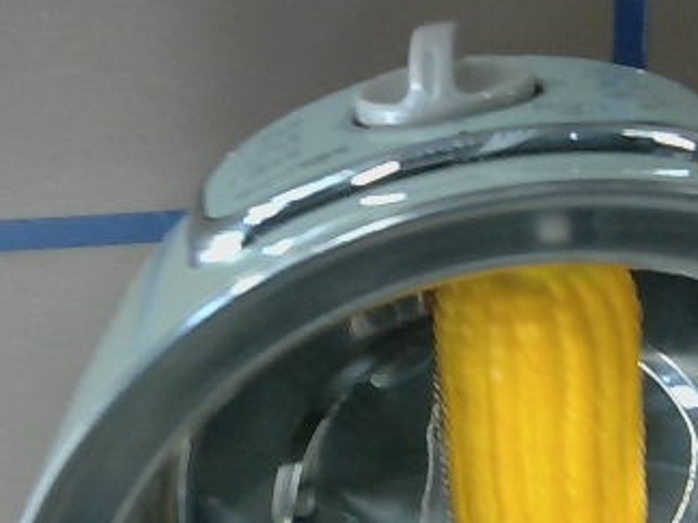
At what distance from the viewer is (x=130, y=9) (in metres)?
0.293

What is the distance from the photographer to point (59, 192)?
1.012 feet

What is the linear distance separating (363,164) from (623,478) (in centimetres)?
10.6

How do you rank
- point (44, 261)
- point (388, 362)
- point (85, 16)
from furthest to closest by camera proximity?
1. point (44, 261)
2. point (85, 16)
3. point (388, 362)

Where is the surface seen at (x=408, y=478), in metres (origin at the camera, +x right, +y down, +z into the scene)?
(0.017, 0.064, 0.290)

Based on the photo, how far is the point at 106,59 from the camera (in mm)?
297

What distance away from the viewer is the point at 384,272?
0.589 feet

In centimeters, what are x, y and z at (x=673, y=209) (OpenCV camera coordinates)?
(5.7, -0.9, 17.3)

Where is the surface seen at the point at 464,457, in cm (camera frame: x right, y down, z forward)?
(2.7, 4.6, 23.4)

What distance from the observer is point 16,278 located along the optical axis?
12.44 inches

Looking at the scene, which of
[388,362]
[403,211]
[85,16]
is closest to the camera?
[403,211]

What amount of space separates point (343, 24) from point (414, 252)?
0.135m

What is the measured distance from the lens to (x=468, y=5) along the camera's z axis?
29.2cm

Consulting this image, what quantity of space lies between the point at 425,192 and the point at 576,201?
0.086 ft

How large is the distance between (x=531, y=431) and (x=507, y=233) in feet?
0.219

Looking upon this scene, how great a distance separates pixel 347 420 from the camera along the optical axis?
28.1 centimetres

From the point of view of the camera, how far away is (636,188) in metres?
0.172

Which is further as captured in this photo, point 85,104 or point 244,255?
point 85,104

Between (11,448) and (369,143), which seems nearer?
(369,143)

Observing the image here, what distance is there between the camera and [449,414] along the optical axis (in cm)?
23.5

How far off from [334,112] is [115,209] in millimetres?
116
